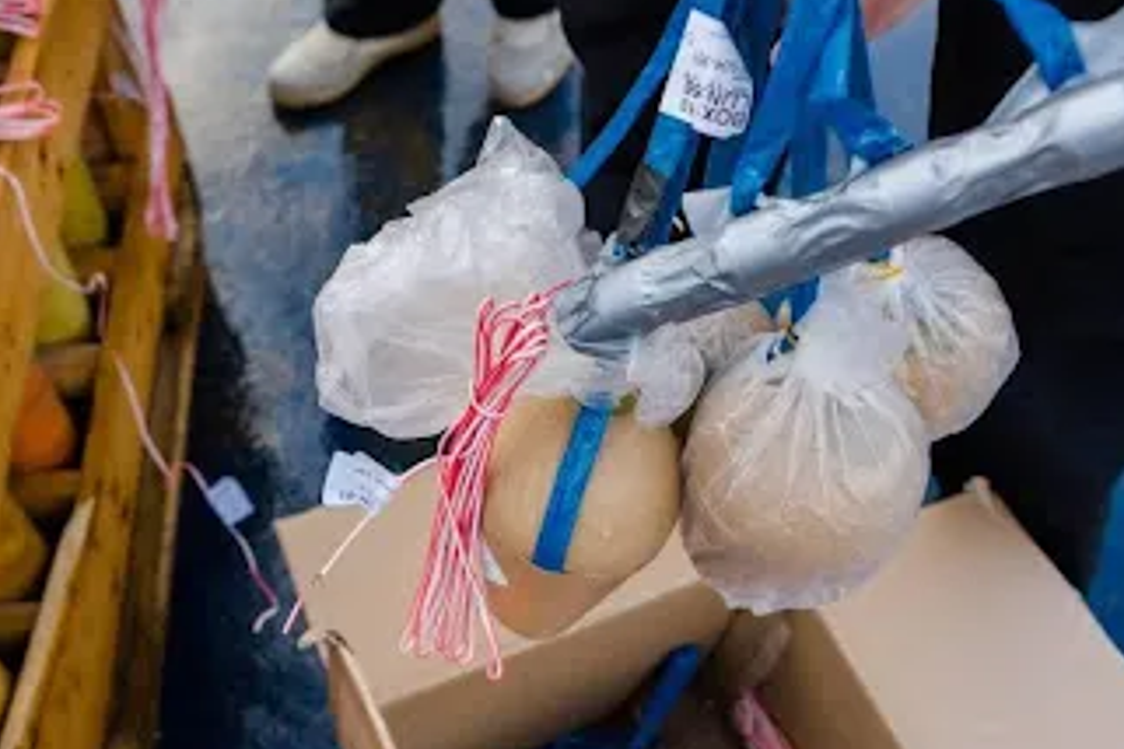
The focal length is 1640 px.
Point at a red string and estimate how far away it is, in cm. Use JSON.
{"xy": [467, 484], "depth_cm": 47.8}
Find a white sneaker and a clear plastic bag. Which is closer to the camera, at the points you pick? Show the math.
White sneaker: at (337, 64), depth ≈ 132.9 cm
Clear plastic bag: at (442, 288), depth ≈ 48.8 cm
Depths: 48.8 < 132.9
Closer: clear plastic bag
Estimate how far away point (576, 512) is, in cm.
47.1
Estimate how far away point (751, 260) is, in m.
0.39
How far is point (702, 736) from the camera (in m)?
0.86
